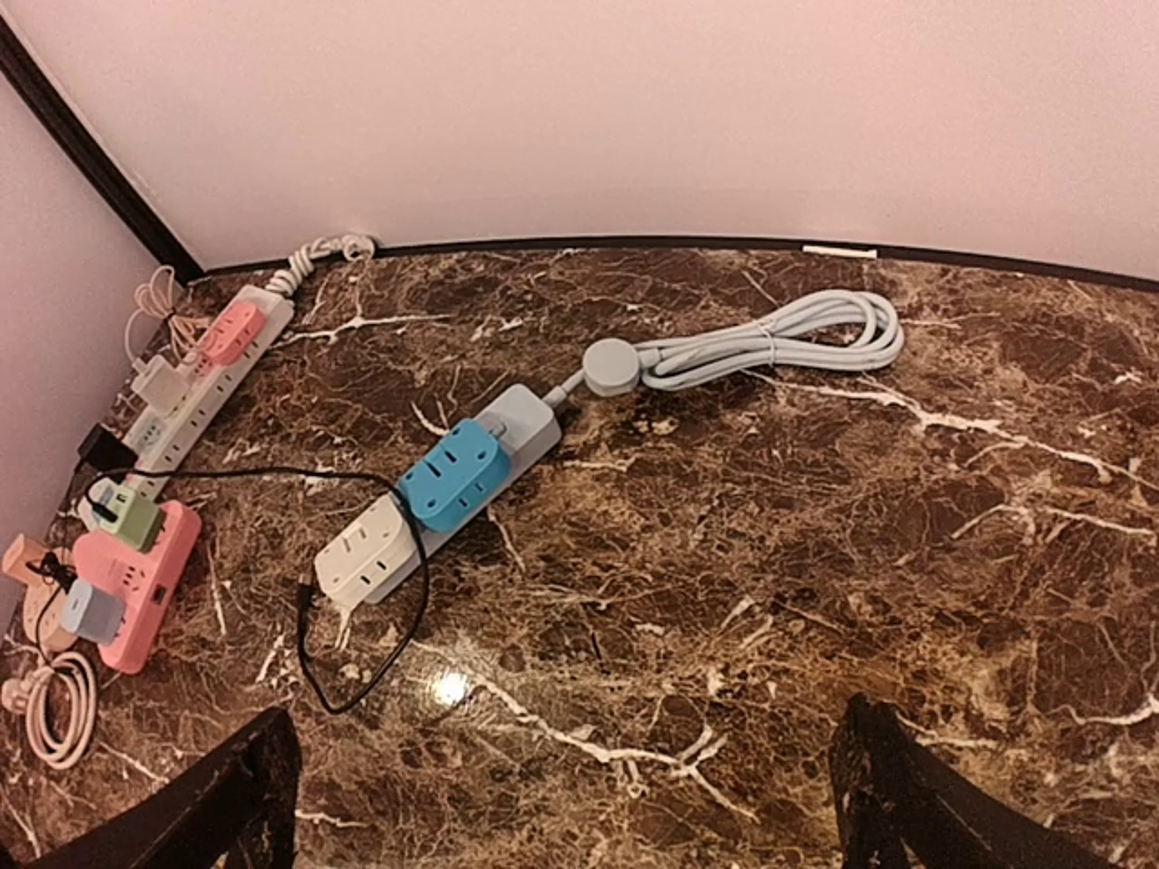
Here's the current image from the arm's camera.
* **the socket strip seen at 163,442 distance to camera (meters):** 0.494
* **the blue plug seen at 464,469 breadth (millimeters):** 64
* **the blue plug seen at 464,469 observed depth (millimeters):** 352
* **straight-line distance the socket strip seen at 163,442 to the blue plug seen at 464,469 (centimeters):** 34.5
